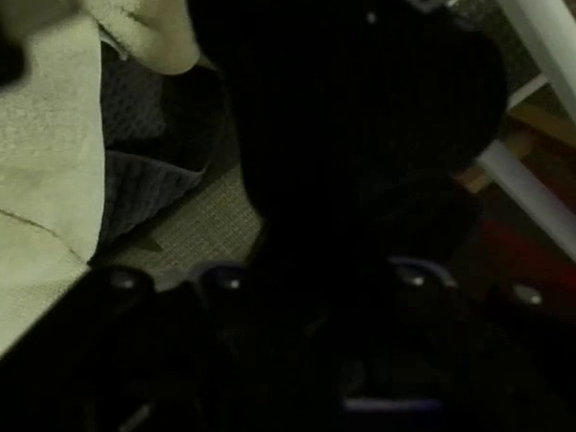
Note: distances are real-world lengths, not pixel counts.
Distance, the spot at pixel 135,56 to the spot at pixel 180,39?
1.5 inches
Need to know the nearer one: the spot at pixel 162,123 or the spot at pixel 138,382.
The spot at pixel 138,382
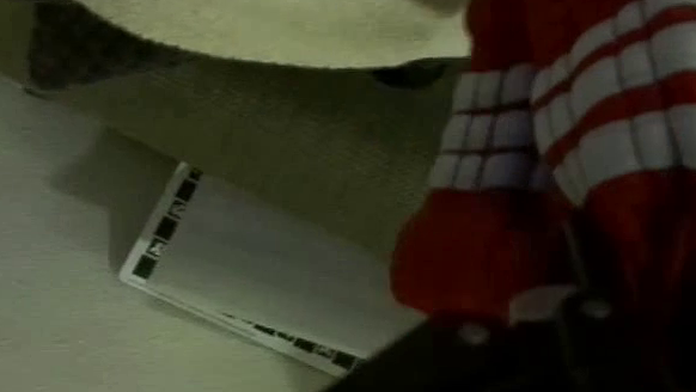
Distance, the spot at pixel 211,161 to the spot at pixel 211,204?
3.6 inches
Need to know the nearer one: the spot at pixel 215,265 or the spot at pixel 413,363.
The spot at pixel 413,363
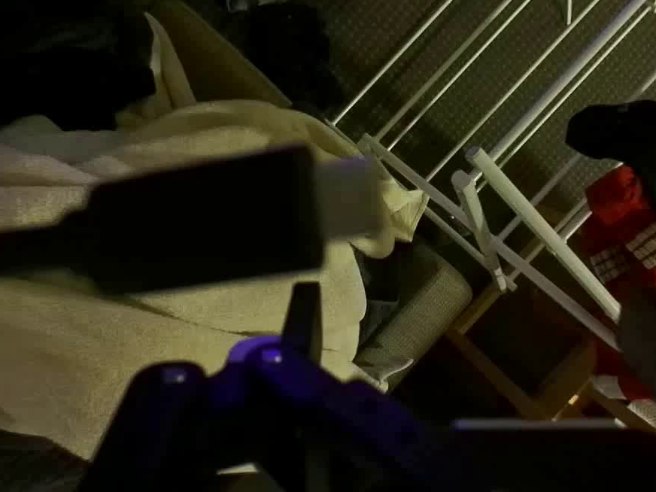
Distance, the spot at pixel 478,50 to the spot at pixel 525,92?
7.1 inches
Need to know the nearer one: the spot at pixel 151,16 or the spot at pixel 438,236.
The spot at pixel 151,16
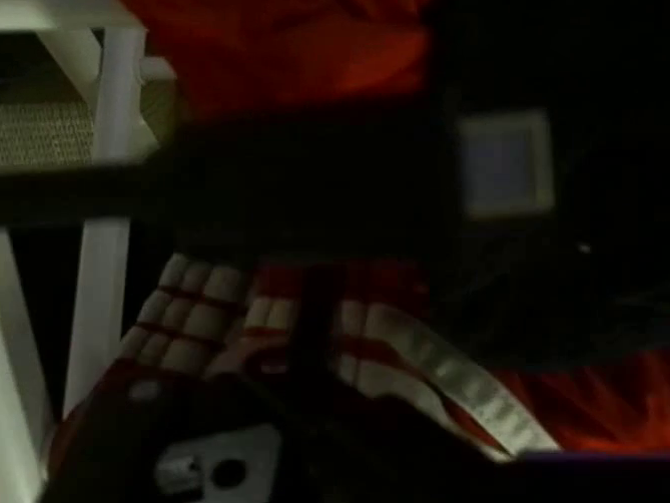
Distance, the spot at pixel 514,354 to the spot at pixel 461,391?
0.6 inches
